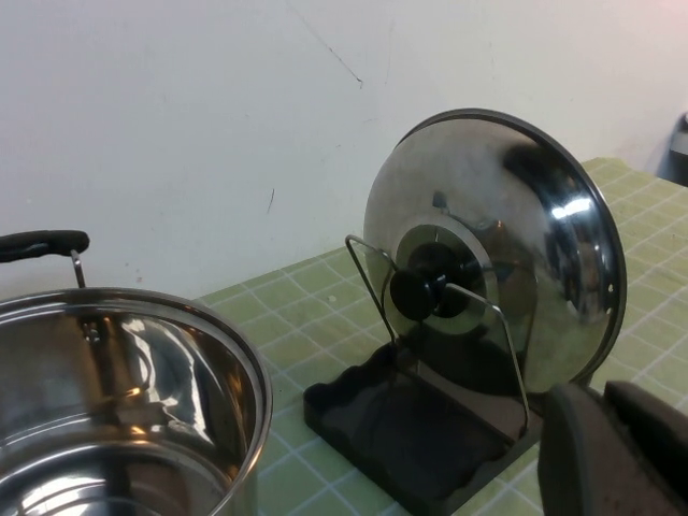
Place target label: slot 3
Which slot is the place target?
Slot 3
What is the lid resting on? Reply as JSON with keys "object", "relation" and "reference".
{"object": "lid", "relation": "on", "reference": "black stand with wire supports"}
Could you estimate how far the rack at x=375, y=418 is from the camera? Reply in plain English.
Somewhere near 50.2 cm.
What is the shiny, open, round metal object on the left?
It is a metal cooking pot.
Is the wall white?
Yes, the wall is white.
